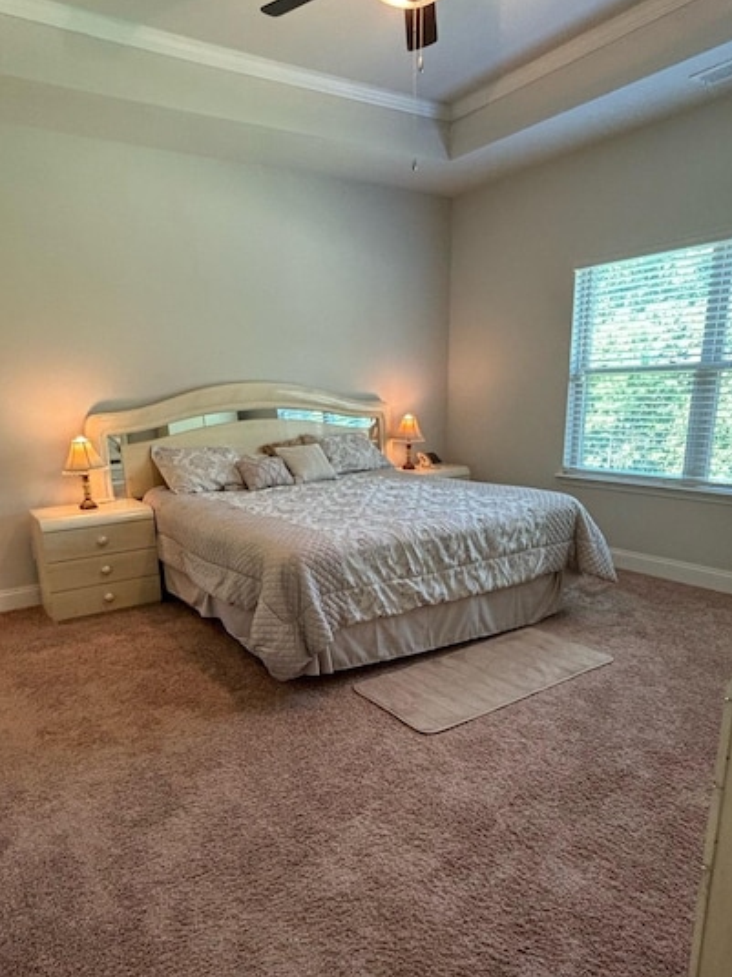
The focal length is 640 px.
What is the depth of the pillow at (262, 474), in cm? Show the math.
Endpoints: (238, 473), (291, 473)
Real size ≈ 33.7 cm
Size in the image = 291 − 238 = 53 px
Depth = focal length × real size / size in the image = 640 × 33.7 / 53 = 406.9 cm
